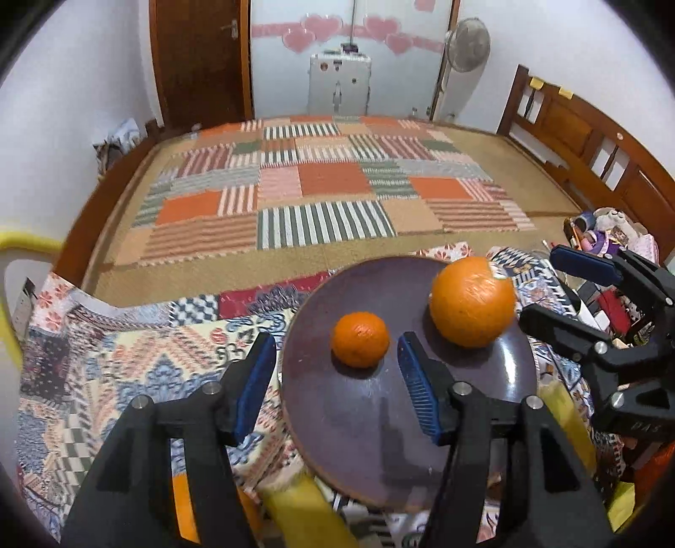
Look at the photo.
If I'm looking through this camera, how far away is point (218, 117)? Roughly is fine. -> 1943 millimetres
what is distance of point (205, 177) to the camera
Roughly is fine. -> 652 millimetres
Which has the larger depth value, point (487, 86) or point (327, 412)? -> Point (487, 86)
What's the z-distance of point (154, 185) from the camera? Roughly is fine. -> 635 millimetres
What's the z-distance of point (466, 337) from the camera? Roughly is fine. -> 157 millimetres
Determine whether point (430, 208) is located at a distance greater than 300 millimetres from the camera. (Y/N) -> Y
